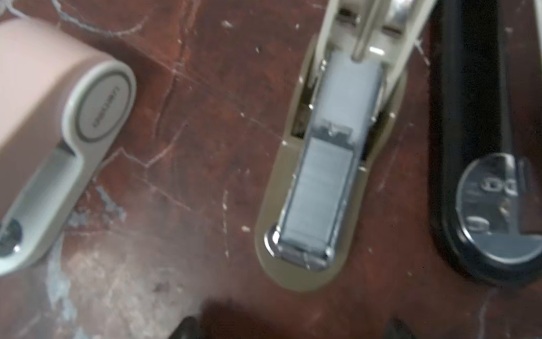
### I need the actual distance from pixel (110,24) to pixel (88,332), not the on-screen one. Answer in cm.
Approximately 9.1 cm.

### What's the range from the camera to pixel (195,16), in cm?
The depth is 11.7 cm.

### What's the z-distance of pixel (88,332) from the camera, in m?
Roughly 0.106 m.

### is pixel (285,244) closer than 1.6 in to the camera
Nope.

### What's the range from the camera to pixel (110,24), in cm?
About 11.8 cm from the camera.

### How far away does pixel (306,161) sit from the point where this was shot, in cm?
Depth: 9.1 cm.

